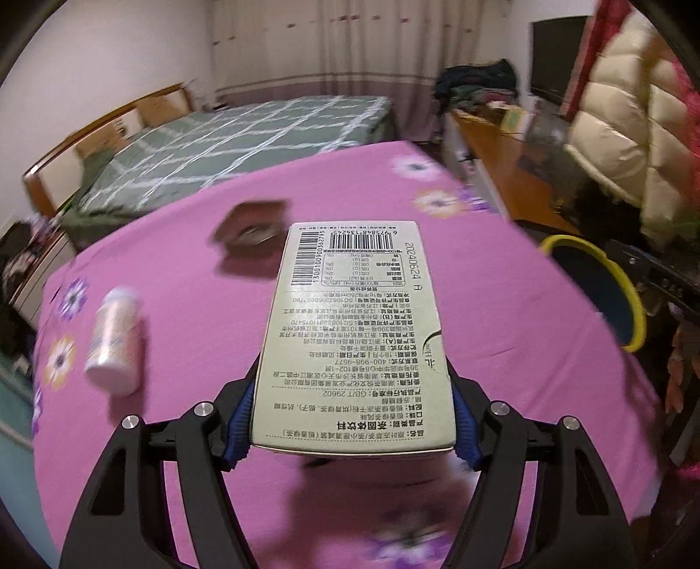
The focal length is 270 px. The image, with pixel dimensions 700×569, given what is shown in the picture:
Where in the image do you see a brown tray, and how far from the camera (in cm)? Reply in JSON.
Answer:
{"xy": [251, 230], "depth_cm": 23.5}

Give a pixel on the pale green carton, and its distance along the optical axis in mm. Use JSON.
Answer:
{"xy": [354, 345], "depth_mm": 100}

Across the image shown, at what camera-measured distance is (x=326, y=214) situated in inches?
11.01

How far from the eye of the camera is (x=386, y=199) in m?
0.30

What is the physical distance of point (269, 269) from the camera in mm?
231

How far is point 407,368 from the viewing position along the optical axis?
0.09 meters

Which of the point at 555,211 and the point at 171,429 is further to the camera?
the point at 555,211

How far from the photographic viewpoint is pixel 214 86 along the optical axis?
2.31m

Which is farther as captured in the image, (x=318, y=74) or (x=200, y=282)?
(x=318, y=74)

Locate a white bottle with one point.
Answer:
(114, 345)

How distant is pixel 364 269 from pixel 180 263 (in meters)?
0.21

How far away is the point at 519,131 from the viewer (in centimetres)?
118.8

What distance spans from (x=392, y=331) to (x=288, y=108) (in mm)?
2007

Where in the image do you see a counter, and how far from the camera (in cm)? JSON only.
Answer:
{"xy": [183, 245], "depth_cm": 25.4}

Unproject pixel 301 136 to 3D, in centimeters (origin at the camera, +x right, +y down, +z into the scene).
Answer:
(-20.0, -64.8, 101.0)

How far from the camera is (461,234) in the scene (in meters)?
0.26

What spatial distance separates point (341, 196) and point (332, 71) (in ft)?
9.48

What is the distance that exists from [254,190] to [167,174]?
0.99 m

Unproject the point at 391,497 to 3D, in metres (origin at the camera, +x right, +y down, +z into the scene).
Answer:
(0.024, 0.115, 0.115)

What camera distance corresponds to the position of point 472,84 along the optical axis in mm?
1518

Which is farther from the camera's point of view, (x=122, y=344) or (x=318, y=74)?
(x=318, y=74)
